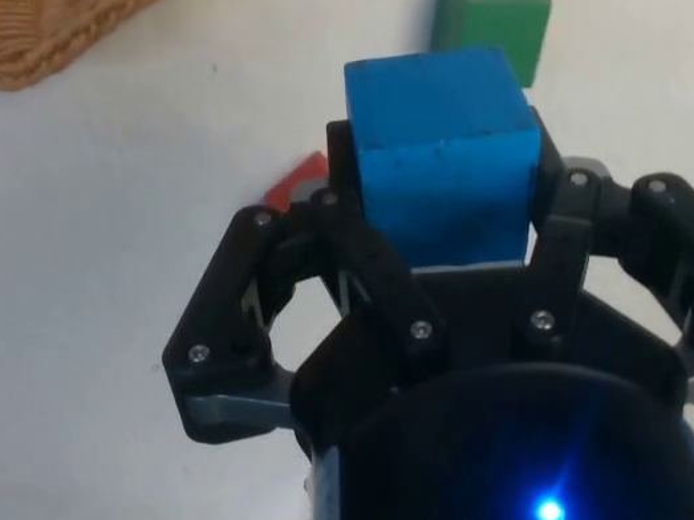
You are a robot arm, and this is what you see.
What is the depth value of the green cube?
=> approximately 42.8 cm
Quick check: how far is the spot at column 194, row 258 from the spot at column 143, row 212?
=> approximately 4.9 cm
